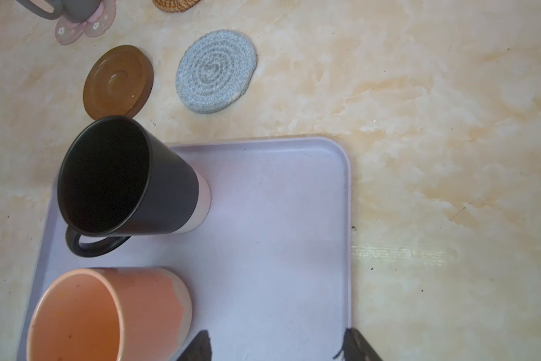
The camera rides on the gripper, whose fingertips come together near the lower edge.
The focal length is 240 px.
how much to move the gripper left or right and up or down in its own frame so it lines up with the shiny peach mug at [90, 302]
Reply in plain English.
The gripper should go 16.5 centimeters to the left and 8.3 centimeters down.
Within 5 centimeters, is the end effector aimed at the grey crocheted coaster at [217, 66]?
No.
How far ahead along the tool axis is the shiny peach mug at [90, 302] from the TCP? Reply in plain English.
9.7 centimeters from the fingertips.
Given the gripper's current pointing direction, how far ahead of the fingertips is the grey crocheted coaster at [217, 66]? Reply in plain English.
Around 27.6 centimeters forward.
